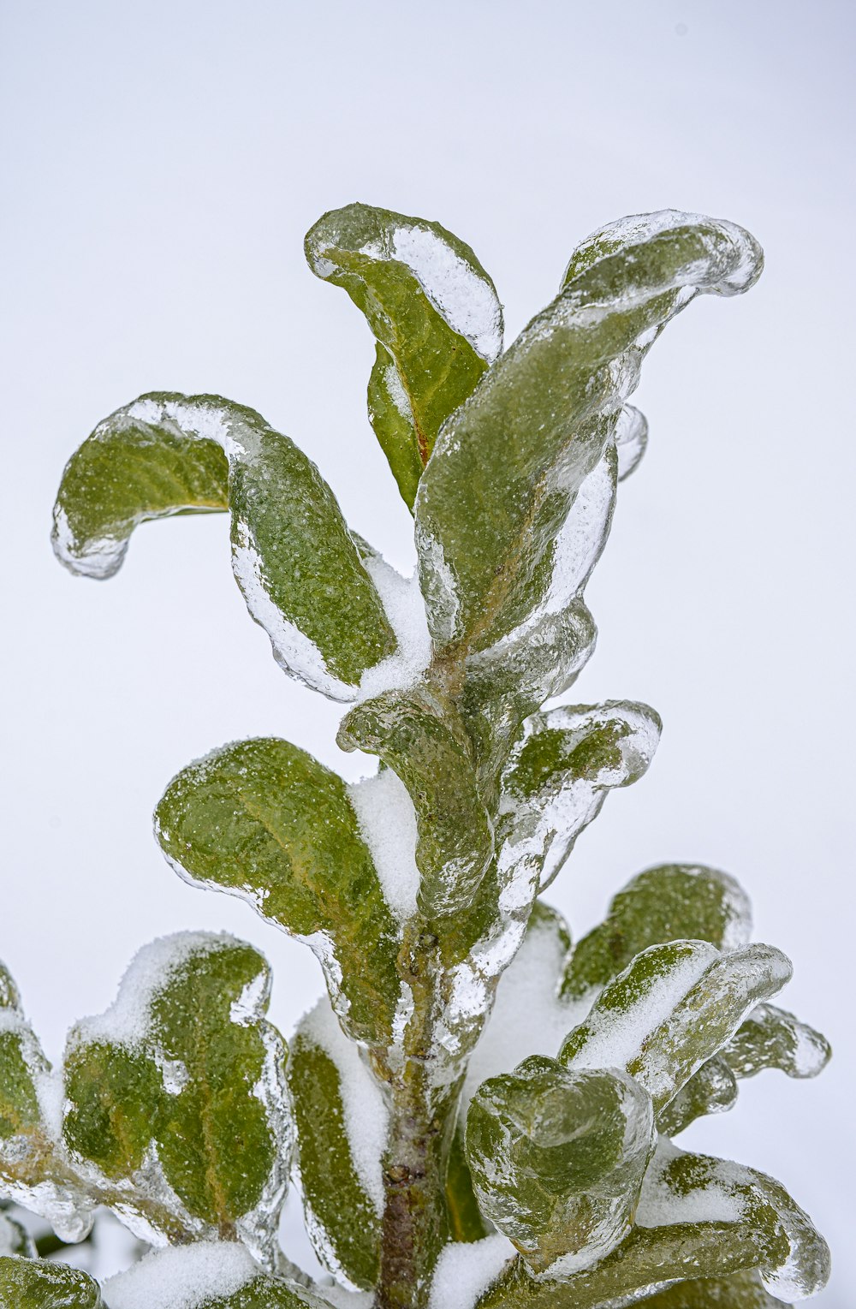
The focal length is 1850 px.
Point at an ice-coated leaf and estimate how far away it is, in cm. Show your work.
Position in the image: (554, 418)
Edge pixels: (432, 633), (683, 213)
Apparent size = √((683 - 432)² + (633 - 213)²) = 489 px
Physical size ≈ 5.5 cm
Distance = focal length × physical size / apparent size = 1850 × 5.5 / 489 = 20.8 cm
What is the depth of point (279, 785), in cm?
23.1
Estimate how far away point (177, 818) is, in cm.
23.0
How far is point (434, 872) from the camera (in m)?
0.21
